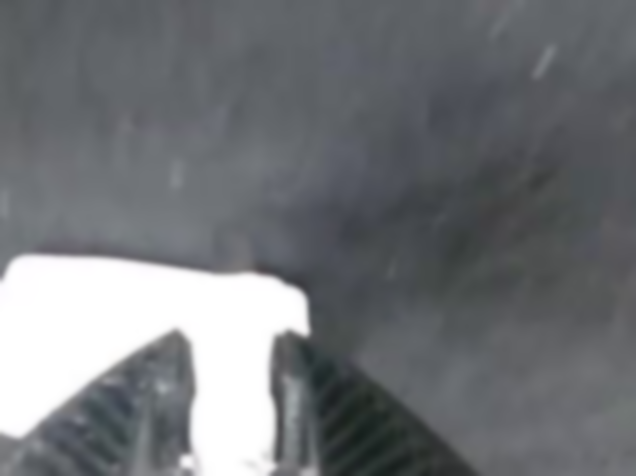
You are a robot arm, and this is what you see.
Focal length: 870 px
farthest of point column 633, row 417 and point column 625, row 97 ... Point column 633, row 417
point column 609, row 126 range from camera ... 12 cm
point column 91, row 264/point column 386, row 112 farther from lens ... Point column 91, row 264
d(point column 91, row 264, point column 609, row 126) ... 8 cm
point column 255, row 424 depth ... 13 cm
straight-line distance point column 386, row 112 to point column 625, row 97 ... 3 cm
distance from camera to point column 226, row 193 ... 13 cm
